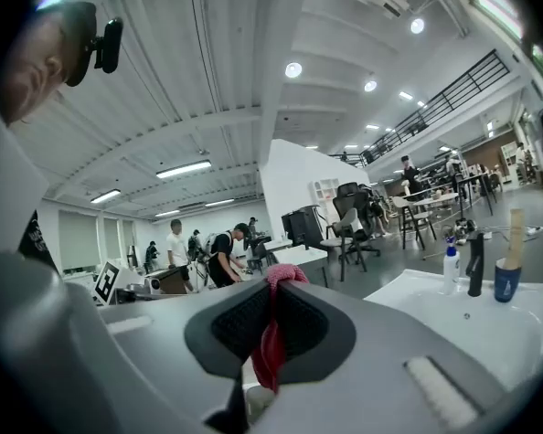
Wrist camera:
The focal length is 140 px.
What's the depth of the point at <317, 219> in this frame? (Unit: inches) 110.6 in
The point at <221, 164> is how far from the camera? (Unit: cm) 307.4 cm
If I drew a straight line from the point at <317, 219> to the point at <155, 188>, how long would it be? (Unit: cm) 421.6 cm
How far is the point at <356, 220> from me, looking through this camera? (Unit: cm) 151.6 cm
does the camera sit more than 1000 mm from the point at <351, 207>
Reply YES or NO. YES
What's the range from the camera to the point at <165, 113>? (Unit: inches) 53.1 in
